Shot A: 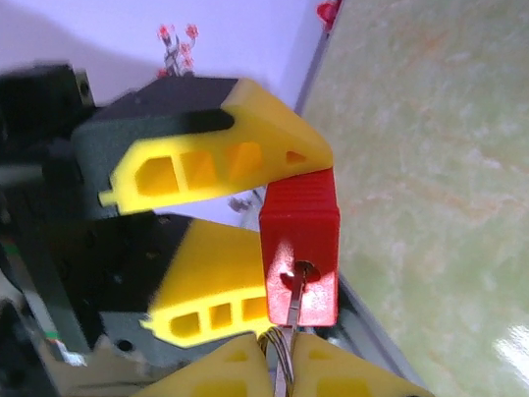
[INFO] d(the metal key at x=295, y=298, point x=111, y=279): 3 inches
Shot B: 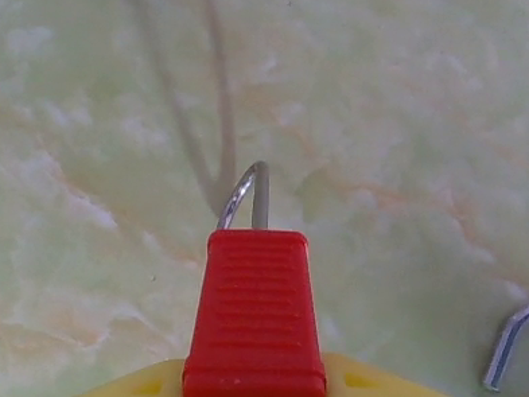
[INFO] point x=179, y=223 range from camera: 7 inches
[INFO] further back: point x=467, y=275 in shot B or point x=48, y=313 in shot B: point x=467, y=275 in shot B
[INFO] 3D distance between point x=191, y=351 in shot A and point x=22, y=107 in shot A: 4 inches
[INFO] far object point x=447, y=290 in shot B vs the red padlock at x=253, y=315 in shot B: point x=447, y=290 in shot B
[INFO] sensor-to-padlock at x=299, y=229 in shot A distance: 4 inches
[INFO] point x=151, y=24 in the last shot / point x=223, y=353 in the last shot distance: 6 inches
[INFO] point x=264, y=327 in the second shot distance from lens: 3 inches
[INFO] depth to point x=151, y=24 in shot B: 7 inches
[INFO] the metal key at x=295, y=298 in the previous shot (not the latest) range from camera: 4 inches
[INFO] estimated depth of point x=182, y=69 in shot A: 27 inches
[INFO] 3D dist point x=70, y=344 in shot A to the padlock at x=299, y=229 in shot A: 3 inches
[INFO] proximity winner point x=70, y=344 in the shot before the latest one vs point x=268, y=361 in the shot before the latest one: point x=268, y=361 in the shot before the latest one
